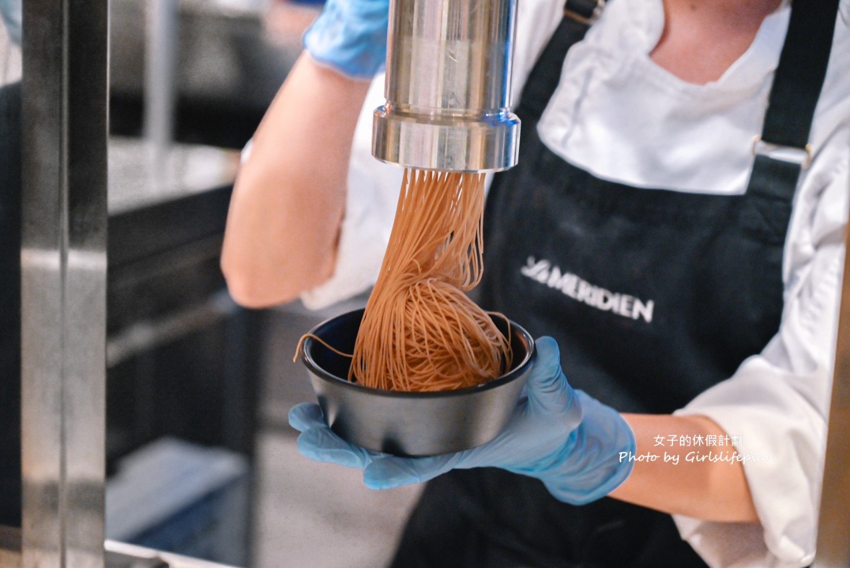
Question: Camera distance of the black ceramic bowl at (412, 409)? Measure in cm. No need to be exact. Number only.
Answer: 61

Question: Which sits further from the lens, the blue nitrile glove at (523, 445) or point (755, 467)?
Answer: point (755, 467)

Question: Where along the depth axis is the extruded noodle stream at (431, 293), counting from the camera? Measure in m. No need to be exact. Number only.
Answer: 0.70

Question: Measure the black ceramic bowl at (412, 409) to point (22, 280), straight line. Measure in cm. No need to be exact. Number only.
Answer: 34

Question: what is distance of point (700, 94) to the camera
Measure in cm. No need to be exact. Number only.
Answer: 101

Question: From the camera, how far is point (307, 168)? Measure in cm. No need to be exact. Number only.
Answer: 108

